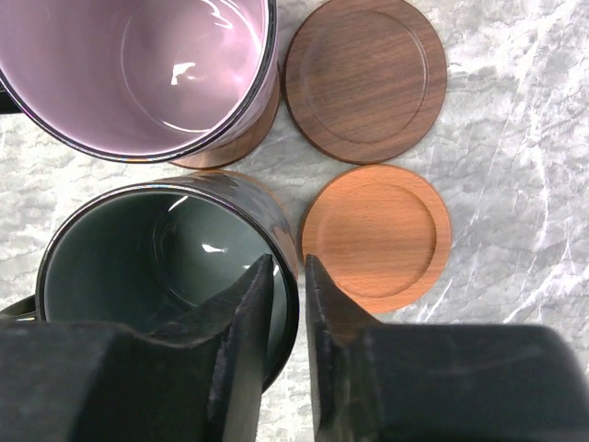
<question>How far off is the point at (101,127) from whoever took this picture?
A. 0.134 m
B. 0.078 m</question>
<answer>A</answer>
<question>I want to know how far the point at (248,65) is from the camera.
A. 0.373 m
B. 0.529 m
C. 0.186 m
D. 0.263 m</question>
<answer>C</answer>
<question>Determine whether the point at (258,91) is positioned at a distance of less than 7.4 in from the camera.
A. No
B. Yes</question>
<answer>B</answer>
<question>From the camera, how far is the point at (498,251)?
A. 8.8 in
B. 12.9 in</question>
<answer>A</answer>
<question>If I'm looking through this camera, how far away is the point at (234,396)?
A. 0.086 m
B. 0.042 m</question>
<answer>A</answer>
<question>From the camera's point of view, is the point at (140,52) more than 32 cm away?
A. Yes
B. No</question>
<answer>B</answer>
